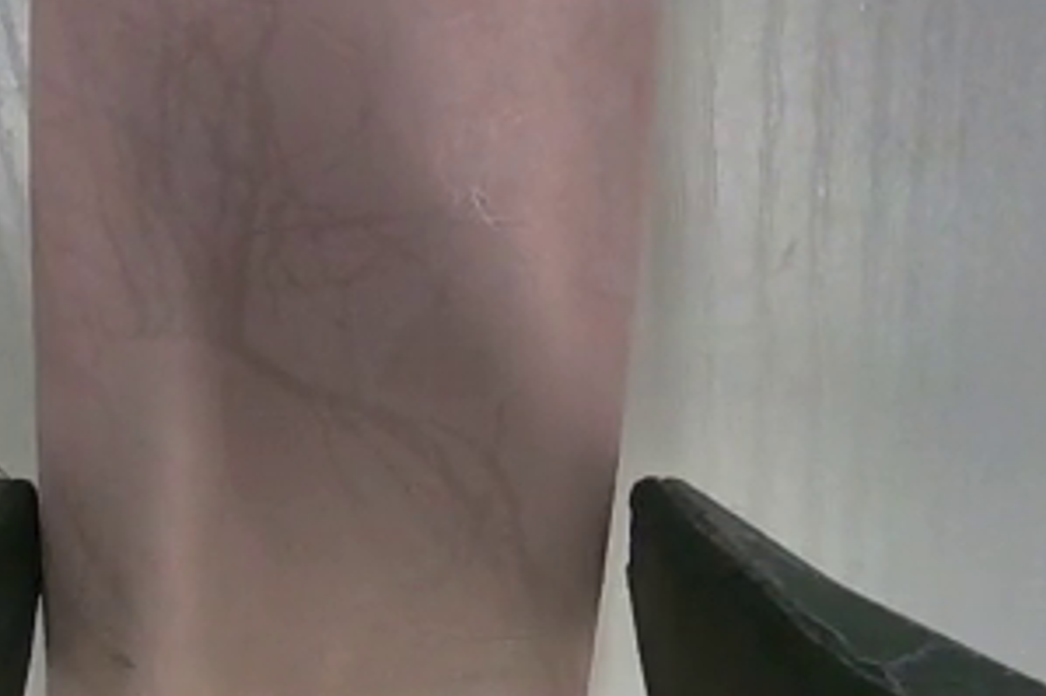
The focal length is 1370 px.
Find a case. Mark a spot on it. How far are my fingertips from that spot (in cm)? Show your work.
Where the fingertips would meet: pixel (333, 505), depth ~ 14.9 cm
Case: pixel (344, 417), depth ~ 12.7 cm
Forward = object depth - fingertip depth = 12.7 - 14.9 = -2.2 cm
Right of the fingertips ~ 0.1 cm
Down from the fingertips ~ -1.1 cm
Straight-line distance = sqrt(forward**2 + right**2 + down**2) = sqrt((-2.2)**2 + 0.1**2 + (-1.1)**2) = 2.5 cm
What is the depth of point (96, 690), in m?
0.14
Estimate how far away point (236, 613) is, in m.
0.13
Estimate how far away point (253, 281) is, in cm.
12.3
